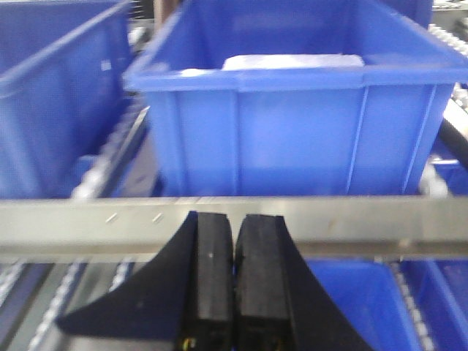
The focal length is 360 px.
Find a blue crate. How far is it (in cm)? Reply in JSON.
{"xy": [300, 124], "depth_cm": 41.1}
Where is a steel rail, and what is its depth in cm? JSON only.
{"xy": [351, 223], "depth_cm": 44.8}
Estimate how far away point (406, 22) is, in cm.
50.9
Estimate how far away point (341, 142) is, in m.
0.422
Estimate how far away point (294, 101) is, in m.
0.395
